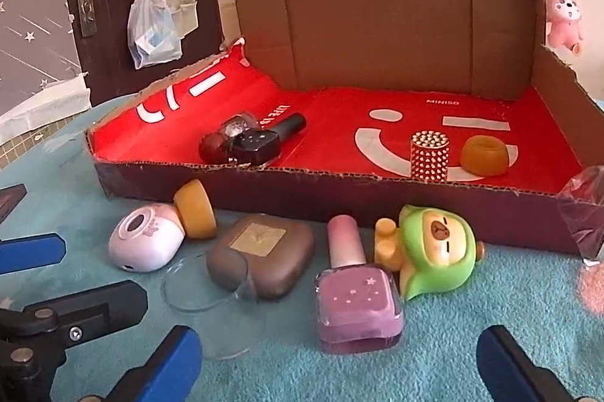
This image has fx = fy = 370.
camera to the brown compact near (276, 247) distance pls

Relative to the camera, the brown compact near (276, 247) sits at a depth of 181 millimeters.

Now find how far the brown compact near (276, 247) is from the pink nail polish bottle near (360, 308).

Taking depth into account, the pink nail polish bottle near (360, 308) and the brown compact near (276, 247) are 57 millimeters apart.

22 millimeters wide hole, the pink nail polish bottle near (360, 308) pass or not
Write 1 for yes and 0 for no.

0

